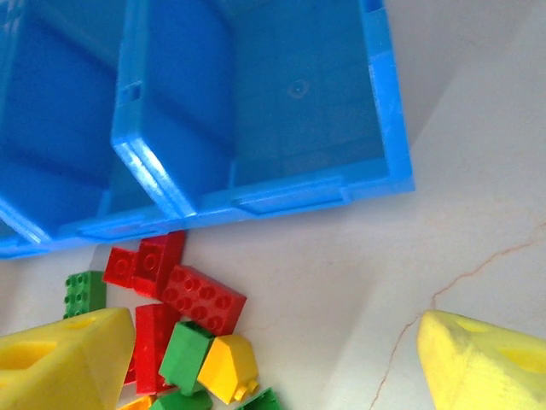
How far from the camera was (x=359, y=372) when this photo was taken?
0.217m

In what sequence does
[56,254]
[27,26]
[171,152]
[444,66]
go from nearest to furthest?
[171,152]
[444,66]
[27,26]
[56,254]

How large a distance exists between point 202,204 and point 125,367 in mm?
148

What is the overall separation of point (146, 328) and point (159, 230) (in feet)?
0.251

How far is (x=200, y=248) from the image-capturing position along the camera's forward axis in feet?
0.956

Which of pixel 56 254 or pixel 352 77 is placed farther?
pixel 56 254

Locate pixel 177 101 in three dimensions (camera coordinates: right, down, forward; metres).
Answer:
(-0.067, -0.074, 0.237)

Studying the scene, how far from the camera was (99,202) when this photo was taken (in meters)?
0.341

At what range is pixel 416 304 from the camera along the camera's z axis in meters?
0.213

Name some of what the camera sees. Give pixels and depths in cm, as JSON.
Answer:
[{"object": "tray wall", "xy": [388, 128], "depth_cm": 16.5}]

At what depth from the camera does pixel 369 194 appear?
209 millimetres

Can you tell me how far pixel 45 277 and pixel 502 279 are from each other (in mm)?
425

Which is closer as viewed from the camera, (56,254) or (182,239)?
(182,239)

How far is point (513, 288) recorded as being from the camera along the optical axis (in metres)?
0.194

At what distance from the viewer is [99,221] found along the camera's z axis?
27.2 cm

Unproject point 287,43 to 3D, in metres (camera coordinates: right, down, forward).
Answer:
(0.014, -0.148, 0.305)

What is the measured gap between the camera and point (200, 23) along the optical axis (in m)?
0.287

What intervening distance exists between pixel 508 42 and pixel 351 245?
17.7 centimetres
